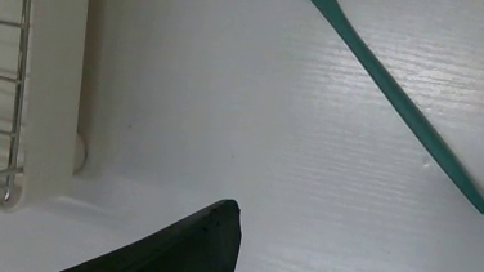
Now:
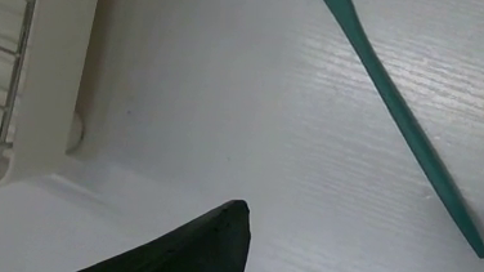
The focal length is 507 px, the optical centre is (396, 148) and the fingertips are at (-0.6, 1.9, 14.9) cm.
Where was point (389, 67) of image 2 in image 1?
[375, 50]
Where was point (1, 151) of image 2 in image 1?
[13, 176]
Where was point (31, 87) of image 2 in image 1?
[34, 113]
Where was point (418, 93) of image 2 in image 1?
[405, 70]
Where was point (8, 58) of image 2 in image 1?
[9, 90]
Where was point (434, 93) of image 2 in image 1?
[420, 68]
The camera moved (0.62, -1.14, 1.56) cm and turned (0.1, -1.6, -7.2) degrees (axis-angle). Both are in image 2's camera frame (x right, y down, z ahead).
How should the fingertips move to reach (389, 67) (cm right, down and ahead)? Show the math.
Same point in image 1: (375, 50)
Lens distortion: small
Corrected for the turn = (375, 50) rotated by (-0.1, 1.6, 7.2) degrees = (402, 50)
Parallax in y = 50 - 67 = -17 px
Pixels from centre = 50 - 148 = -98 px
Depth = (focal length × move down - pixels from centre × move ahead) / parallax = (507 × (-1.14) - (-98) × 1.56) / (-17) = (-577.98 - (-152.88)) / (-17) = -425.1 / (-17) = 25.0 cm
Right of the camera = (x - centre x) × depth / focal length = (389 - 396) × 25.0 / 507 = -0.3 cm
Down from the camera = (y - centre y) × depth / focal length = (67 - 148) × 25.0 / 507 = -4.0 cm
From the fingertips = (right, down, depth) - fingertips = (-0.3, -4.0, 25.0) - (-0.6, 1.9, 14.9) = (0.3, -5.9, 10.1) cm
Between the fingers? no
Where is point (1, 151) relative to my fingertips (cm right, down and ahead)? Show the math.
Same point in image 1: (13, 176)
Lens distortion: small
Corrected for the turn = (13, 176) rotated by (-0.1, 1.6, 7.2) degrees = (34, 130)
Parallax in x = 34 - 1 = 33 px
Pixels from centre = 34 - 396 = -362 px
Depth = (focal length × move right - pixels from centre × move ahead) / parallax = (507 × 0.62 - (-362) × 1.56) / 33 = (314.34 - (-564.72)) / 33 = 879.06 / 33 = 26.6 cm
Right of the camera ≈ -21.0 cm
Down from the camera ≈ 0.2 cm
From the fingertips = (right, down, depth) - fingertips = (-21.0, 0.2, 26.6) - (-0.6, 1.9, 14.9) = (-20.4, -1.7, 11.7) cm
Between the fingers? no
